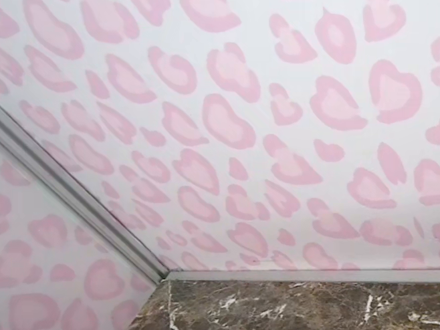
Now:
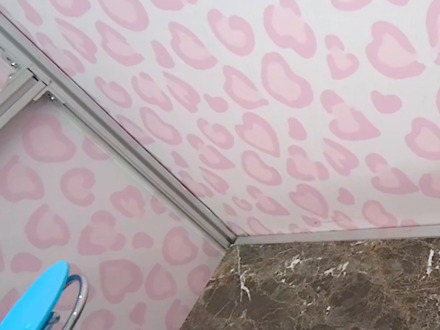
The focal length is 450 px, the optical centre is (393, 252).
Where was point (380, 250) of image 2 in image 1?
[319, 293]
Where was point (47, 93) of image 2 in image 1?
out of view
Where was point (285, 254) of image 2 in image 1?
[220, 292]
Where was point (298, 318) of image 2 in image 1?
out of view
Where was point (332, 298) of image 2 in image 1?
out of view
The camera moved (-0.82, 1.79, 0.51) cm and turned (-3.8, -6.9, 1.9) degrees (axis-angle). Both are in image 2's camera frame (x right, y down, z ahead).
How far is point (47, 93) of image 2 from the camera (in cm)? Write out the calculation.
Match in image 1: out of view, so can't triangulate
Estimated depth ≈ 69.6 cm
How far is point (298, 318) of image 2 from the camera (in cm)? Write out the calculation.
Match in image 1: out of view, so can't triangulate
Estimated depth ≈ 66.5 cm
